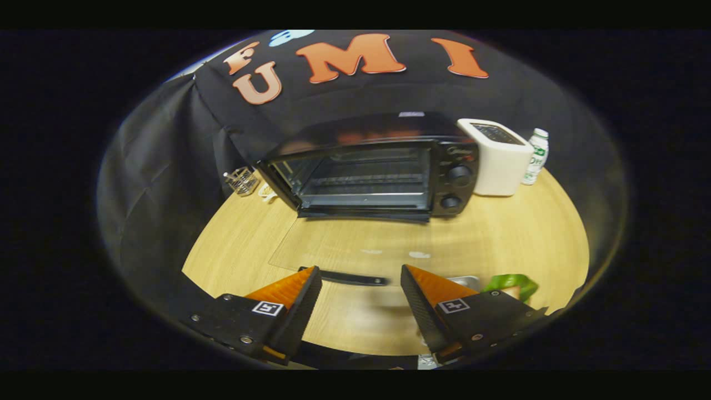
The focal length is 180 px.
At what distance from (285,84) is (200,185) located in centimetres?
74.0

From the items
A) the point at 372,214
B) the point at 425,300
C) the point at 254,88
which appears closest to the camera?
the point at 425,300

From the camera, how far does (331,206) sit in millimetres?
358

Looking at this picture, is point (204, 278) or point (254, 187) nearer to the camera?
point (204, 278)

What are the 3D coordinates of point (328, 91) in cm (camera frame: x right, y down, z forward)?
(1.0, -40.9, 50.0)

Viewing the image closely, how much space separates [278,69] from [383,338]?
80.0 cm

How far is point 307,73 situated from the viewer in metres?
0.45

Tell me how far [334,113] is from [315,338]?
673 millimetres

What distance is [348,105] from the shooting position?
52.6 cm

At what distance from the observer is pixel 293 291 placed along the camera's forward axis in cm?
10.4

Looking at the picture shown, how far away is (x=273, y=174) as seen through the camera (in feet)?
1.09

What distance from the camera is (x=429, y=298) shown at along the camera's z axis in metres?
0.08

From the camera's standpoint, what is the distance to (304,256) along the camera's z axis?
1.087 ft

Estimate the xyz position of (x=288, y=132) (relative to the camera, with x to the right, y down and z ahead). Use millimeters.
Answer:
(-171, -343, 729)

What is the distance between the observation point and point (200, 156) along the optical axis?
0.74 meters

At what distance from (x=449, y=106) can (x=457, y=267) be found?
0.49m

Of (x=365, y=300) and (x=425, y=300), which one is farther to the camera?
(x=365, y=300)

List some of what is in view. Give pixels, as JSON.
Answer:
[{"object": "light wooden desk", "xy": [527, 234]}, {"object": "silver metal tray", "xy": [466, 280]}]
